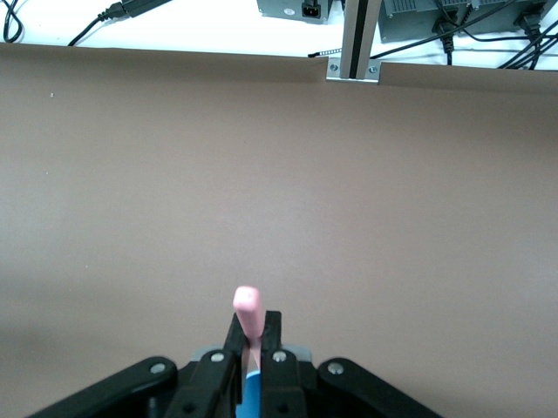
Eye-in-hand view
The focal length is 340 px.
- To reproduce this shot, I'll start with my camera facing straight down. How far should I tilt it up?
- 16°
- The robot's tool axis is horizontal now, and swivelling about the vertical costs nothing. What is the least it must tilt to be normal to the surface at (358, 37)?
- 2°
